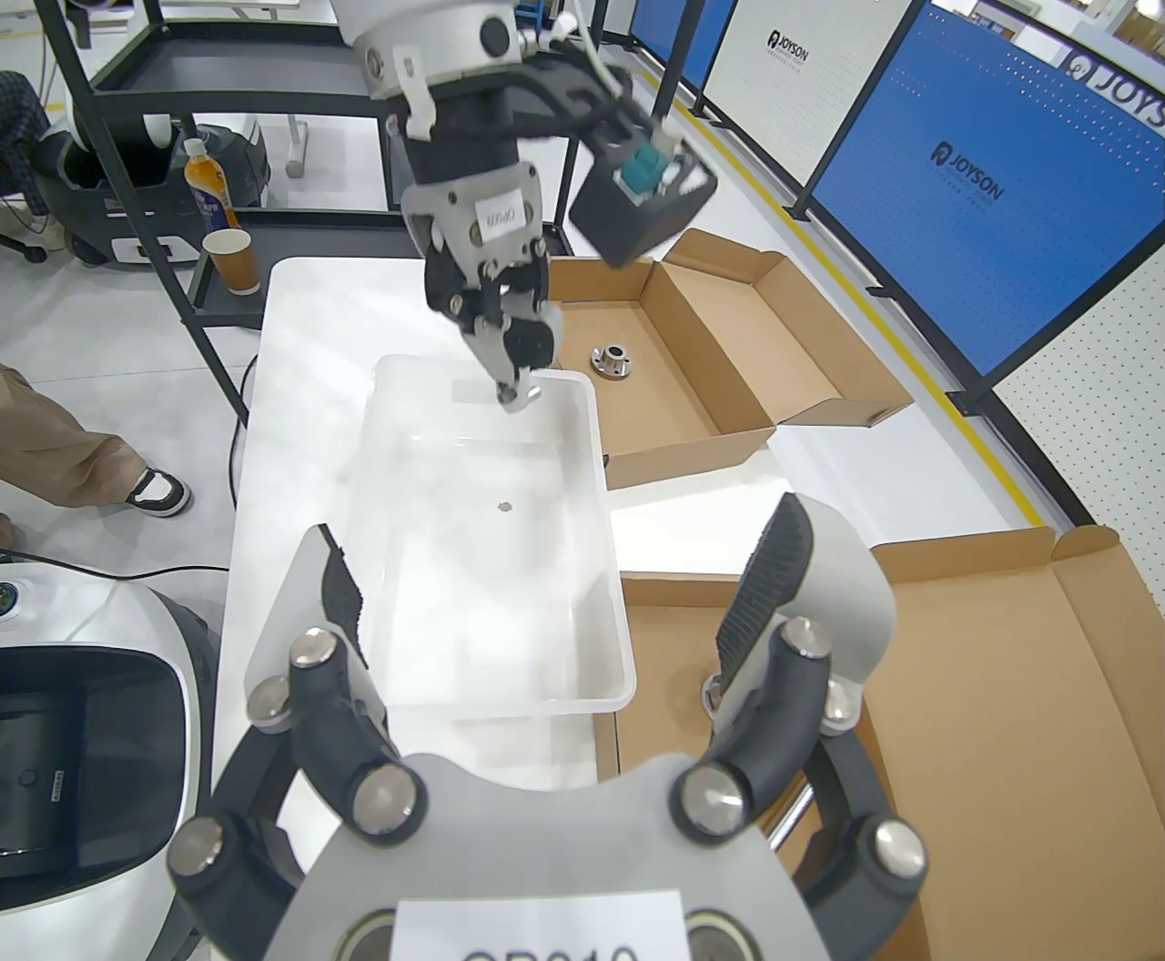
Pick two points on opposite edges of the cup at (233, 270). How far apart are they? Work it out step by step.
Real size ≈ 11.7 cm
Endpoints: (224, 229), (238, 294)
Size in the image = √((238 - 224)² + (294 - 229)²) = 66 px
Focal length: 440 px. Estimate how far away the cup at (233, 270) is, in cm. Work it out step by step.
Depth = focal length × real size / size in the image = 440 × 11.7 / 66 = 78.0 cm
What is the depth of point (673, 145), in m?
0.18
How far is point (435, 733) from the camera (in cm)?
31.9
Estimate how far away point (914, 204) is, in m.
1.78
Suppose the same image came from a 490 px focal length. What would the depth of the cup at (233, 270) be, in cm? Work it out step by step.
Depth = focal length × real size / size in the image = 490 × 11.7 / 66 = 86.9 cm
